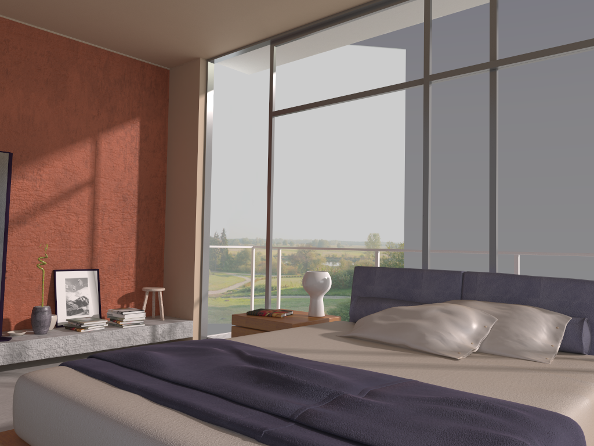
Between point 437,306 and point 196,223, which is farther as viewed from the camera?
point 196,223

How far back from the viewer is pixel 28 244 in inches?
191

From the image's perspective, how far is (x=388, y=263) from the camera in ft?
77.2

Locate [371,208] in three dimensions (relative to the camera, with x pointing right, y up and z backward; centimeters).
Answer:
(341, 65, -2351)

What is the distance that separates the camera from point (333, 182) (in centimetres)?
2329

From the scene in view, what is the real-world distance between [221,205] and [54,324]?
17743 mm

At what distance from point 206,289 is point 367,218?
721 inches

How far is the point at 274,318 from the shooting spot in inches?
148

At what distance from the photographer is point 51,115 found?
5.04m

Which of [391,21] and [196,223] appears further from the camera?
[196,223]

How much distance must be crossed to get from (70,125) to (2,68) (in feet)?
2.50

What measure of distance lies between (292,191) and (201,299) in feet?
57.4

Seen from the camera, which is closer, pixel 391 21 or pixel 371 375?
pixel 371 375

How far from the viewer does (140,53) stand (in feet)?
18.4

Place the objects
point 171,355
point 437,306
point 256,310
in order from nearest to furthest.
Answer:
point 171,355, point 437,306, point 256,310

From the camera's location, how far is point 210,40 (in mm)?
5220

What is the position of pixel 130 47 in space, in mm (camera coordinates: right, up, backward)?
(-1766, 1852, -5449)

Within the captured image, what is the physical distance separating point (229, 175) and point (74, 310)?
699 inches

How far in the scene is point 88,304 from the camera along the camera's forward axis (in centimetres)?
521

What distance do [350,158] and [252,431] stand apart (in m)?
22.4

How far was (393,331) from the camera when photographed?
2.78m

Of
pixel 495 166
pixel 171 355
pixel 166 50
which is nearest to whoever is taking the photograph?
pixel 171 355

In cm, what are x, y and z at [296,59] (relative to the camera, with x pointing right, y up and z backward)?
(-1, 181, -571)
